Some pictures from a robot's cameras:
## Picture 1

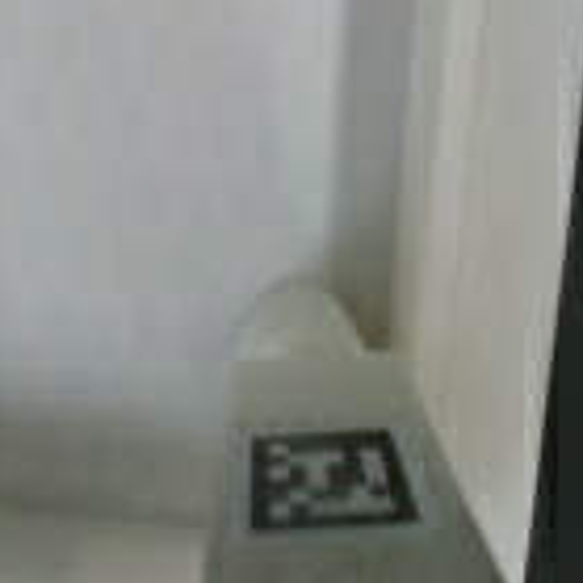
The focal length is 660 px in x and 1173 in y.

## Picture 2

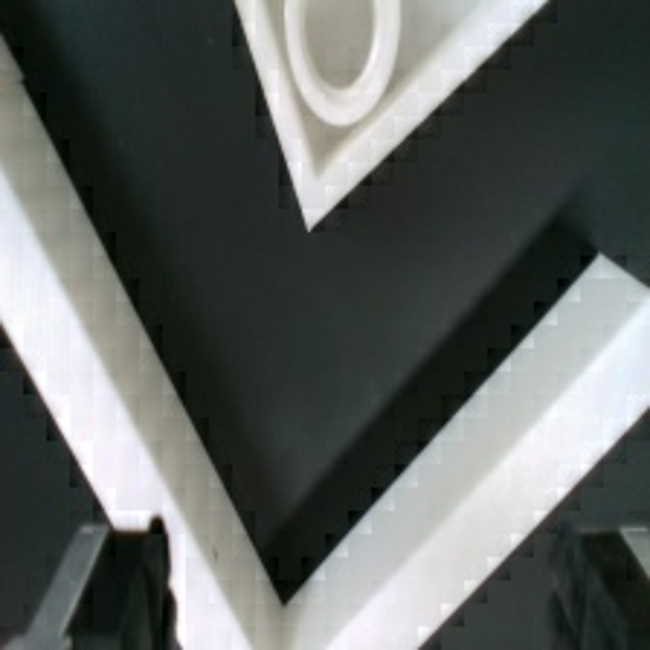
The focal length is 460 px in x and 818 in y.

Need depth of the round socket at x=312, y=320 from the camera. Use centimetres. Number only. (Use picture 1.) 13.8
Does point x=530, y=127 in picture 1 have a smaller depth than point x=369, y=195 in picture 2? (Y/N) Y.
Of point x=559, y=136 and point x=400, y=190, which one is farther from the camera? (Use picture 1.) point x=400, y=190
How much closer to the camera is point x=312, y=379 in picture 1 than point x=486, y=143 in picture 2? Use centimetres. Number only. 6.1
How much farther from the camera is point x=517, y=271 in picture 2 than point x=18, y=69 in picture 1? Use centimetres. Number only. 3.2
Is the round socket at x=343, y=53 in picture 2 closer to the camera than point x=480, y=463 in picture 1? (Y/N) N.
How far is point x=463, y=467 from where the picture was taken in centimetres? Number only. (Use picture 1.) 13.1
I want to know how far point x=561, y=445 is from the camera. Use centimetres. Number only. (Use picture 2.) 15.3
